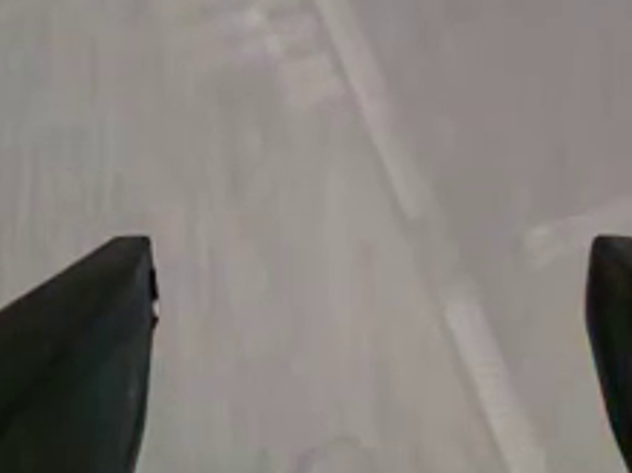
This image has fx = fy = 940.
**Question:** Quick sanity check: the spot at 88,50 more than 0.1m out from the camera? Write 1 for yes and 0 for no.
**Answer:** 1

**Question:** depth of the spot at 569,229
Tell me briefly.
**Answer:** Roughly 0.231m from the viewpoint.

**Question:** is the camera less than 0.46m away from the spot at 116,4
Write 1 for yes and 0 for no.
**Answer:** 1

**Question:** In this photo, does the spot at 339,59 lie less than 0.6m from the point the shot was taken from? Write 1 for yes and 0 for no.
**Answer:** 1

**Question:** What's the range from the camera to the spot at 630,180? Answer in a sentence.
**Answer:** The camera is 0.235m from the spot at 630,180.

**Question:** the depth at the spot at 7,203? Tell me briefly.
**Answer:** 0.236m, roughly.

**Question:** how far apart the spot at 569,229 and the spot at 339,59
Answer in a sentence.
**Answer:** My estimate is 0.074m.

